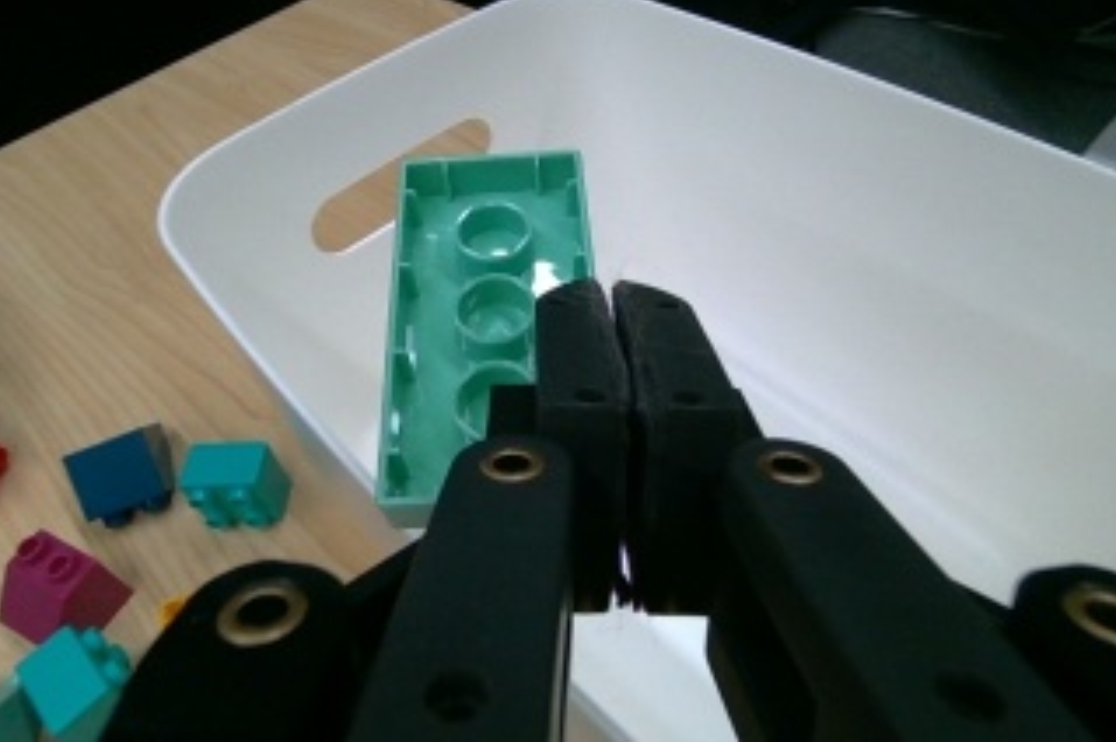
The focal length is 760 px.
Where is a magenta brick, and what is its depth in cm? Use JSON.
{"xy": [64, 593], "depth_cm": 26.5}
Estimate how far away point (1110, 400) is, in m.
0.215
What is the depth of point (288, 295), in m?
0.270
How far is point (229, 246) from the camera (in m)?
0.239
